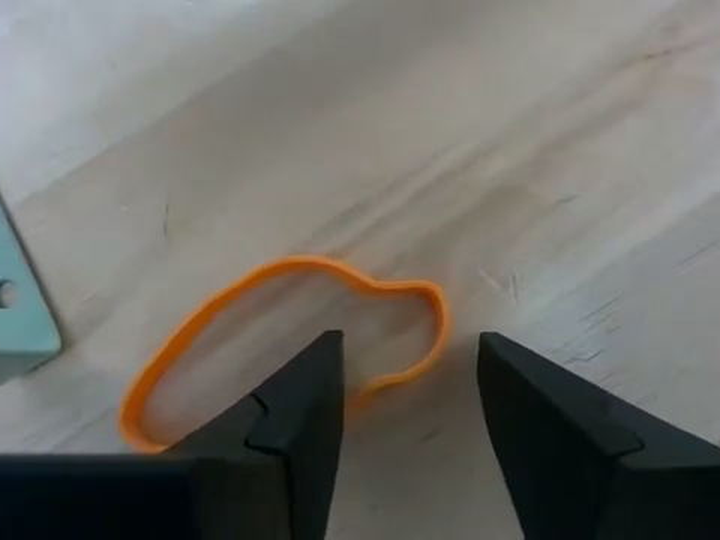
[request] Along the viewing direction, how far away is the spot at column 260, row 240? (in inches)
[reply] 4.0 inches
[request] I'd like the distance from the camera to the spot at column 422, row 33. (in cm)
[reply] 10.7 centimetres
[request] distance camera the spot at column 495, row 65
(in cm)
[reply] 10.6 centimetres
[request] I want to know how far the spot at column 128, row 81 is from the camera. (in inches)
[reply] 4.3 inches
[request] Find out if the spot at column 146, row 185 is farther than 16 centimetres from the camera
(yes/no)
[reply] No
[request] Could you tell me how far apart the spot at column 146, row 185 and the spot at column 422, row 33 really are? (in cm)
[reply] 6.9 centimetres
